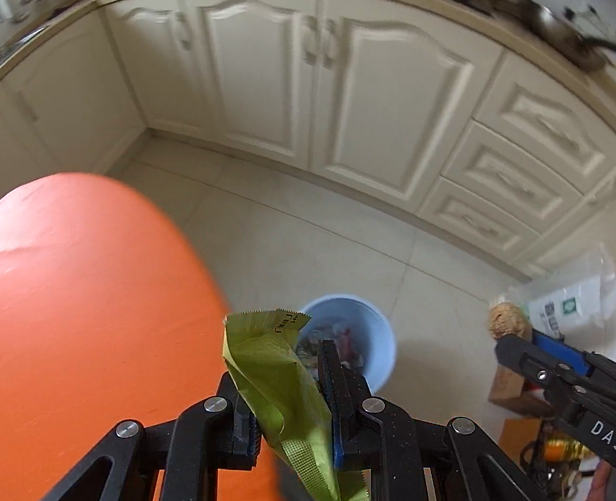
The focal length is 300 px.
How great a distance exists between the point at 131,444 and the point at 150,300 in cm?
17.3

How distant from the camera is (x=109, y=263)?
0.218 meters

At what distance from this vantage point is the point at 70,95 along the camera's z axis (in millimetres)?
700

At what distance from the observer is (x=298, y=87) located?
0.775 meters

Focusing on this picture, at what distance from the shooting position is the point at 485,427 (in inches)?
29.92

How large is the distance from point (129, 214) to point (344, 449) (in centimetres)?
26.4

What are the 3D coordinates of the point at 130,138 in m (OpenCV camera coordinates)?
(-0.781, -0.521, 1.097)

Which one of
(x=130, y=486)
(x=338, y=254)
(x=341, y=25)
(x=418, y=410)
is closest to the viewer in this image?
(x=130, y=486)

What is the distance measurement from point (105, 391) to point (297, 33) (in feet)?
2.663

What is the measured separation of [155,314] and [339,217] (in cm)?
91.8

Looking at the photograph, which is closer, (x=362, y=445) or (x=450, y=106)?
(x=362, y=445)

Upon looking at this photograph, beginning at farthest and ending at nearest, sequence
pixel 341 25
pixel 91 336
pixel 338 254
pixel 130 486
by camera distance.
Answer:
pixel 338 254, pixel 341 25, pixel 91 336, pixel 130 486

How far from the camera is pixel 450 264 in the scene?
1.023 metres

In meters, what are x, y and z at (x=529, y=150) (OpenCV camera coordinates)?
(0.576, -0.271, 0.584)

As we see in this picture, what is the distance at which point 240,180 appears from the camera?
1.123 meters

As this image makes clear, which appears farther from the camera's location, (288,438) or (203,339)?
(203,339)

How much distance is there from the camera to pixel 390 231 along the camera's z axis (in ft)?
3.488

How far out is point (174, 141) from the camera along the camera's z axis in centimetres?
121.4

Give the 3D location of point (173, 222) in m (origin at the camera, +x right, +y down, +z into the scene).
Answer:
(-0.496, -0.112, 1.023)

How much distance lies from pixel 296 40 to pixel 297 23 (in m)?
0.054

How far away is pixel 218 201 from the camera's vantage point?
42.23 inches

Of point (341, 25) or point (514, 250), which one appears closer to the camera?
point (341, 25)

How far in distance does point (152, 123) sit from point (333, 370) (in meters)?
1.444
